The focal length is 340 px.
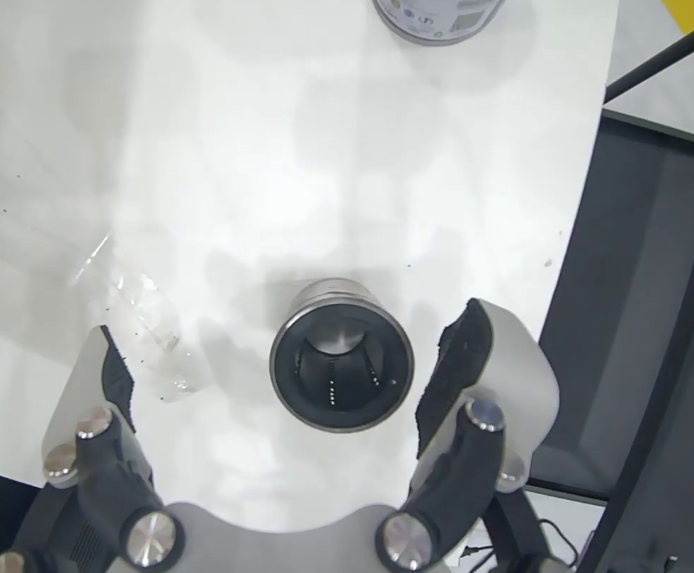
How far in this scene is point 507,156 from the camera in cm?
18.1

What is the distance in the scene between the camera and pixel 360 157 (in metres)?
0.178

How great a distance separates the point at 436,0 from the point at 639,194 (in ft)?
2.736

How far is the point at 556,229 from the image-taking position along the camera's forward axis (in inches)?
7.33

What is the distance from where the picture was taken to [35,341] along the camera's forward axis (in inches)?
7.06

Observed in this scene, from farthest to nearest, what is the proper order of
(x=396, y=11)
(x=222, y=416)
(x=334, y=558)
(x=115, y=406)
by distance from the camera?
(x=222, y=416) → (x=396, y=11) → (x=115, y=406) → (x=334, y=558)

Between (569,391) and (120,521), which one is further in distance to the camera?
(569,391)

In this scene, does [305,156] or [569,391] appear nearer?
[305,156]

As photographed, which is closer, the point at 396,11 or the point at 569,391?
the point at 396,11

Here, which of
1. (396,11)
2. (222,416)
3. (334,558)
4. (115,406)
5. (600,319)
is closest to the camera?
(334,558)

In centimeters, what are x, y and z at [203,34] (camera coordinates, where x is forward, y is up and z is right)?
(16.7, 13.2, -7.4)

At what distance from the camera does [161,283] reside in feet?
0.591

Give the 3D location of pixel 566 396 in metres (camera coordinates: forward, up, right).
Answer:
(0.789, -0.246, 0.489)

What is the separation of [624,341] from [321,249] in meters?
0.869

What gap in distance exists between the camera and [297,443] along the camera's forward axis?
0.198 metres

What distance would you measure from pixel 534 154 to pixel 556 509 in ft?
3.373

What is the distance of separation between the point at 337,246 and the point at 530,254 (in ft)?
0.329

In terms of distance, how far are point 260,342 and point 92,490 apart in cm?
13.0

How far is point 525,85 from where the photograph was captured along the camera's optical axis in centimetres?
17.7

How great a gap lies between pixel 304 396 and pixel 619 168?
2.922ft

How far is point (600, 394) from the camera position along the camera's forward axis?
789 mm

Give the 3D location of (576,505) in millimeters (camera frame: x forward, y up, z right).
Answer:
(861, -553, 584)

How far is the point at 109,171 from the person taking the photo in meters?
0.171
